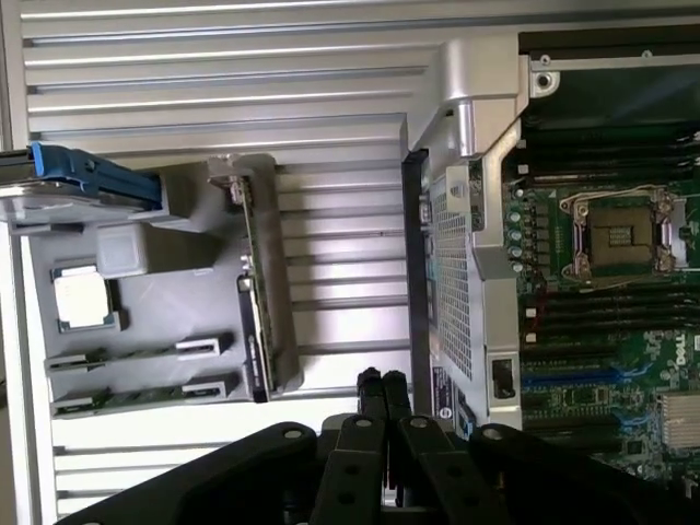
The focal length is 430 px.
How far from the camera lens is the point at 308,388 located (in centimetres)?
38.0

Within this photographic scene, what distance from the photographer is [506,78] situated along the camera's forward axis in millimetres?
206

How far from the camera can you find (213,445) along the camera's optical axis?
14.91 inches

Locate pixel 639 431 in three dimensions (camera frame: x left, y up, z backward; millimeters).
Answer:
(-249, -141, -365)

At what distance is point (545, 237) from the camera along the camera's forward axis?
13.91 inches

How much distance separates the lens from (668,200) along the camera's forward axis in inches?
13.90

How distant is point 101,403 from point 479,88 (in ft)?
1.207

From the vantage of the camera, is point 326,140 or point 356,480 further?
point 326,140

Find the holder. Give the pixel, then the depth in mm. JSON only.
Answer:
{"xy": [143, 249], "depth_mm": 231}

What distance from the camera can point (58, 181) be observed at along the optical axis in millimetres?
224

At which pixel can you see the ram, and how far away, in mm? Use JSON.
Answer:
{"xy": [208, 347], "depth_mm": 349}

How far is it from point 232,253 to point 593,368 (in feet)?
1.052

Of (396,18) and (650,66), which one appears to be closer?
(650,66)

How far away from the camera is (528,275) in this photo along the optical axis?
35.9 cm

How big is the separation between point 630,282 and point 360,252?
22.9 centimetres

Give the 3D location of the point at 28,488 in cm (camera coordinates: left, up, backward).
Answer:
(28.5, -19.7, -38.0)

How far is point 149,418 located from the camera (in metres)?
0.377

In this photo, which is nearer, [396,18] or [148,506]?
[148,506]

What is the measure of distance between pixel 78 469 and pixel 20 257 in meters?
0.197
